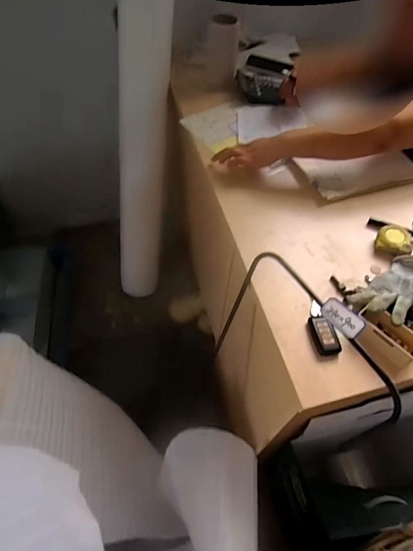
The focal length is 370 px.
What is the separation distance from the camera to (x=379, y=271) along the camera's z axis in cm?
71.9

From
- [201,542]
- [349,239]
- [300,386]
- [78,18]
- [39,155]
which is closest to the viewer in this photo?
[300,386]

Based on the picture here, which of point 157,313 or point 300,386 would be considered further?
point 157,313

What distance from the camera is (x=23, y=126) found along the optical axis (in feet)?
4.87

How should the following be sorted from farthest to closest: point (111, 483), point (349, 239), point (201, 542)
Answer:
point (111, 483) → point (349, 239) → point (201, 542)

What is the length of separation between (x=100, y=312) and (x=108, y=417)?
0.56 metres

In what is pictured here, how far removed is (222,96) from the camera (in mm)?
1040

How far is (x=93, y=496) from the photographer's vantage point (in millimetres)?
869

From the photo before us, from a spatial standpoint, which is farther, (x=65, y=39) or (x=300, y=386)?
(x=65, y=39)

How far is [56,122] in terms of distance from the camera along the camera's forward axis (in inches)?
61.33

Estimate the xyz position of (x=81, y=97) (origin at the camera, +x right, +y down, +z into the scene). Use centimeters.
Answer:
(-53.2, -75.7, 156.2)

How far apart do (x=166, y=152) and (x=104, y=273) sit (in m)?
0.64

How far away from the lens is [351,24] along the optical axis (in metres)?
0.91

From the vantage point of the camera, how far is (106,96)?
5.280 ft

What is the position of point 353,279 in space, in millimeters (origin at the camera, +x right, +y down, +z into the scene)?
(286, 7, 714)

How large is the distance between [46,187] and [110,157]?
1.079 ft

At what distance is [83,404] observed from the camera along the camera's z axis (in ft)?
3.15

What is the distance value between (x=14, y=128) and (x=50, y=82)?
0.23 meters

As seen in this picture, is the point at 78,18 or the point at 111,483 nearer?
the point at 111,483

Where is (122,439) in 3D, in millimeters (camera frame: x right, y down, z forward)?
(-236, 461, 1031)

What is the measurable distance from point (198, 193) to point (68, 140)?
2.429 feet

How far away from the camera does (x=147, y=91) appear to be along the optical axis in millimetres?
1099

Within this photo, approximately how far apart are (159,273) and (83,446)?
2.574ft
